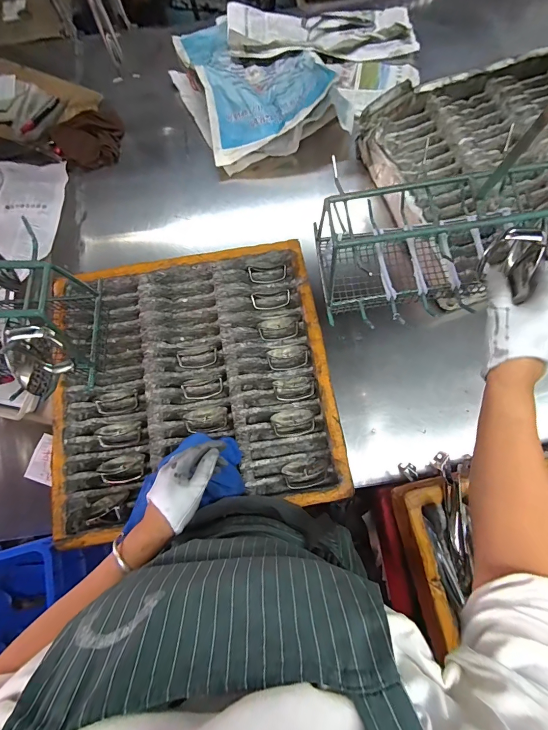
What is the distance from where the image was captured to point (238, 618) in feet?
0.795

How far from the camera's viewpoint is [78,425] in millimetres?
677

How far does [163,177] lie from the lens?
0.884m

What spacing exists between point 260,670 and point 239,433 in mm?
452

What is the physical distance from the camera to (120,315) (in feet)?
2.489

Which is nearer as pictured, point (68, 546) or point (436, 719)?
point (436, 719)

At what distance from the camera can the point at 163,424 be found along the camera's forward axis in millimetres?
661

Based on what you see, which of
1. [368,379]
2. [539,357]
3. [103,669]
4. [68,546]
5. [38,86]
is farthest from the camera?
[38,86]

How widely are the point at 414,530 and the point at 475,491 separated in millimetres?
211

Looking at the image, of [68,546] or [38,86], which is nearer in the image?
[68,546]

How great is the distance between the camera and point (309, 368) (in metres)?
0.716

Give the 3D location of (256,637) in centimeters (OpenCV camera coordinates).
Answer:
(-1.2, 18.3, 22.9)

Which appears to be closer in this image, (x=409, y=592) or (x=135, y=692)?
(x=135, y=692)

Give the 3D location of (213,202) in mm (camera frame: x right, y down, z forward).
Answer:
(-162, -435, 910)

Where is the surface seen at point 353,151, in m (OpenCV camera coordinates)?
(0.208, -0.562, 0.894)

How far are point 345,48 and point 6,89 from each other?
94.4cm

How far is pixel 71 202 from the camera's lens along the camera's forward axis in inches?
34.60

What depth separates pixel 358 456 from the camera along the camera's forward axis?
2.357ft

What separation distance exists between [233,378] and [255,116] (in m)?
0.683

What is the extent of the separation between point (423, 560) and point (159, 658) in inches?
17.50

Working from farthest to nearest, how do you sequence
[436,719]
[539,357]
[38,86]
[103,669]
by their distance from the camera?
[38,86] → [539,357] → [103,669] → [436,719]

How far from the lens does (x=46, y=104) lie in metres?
0.924
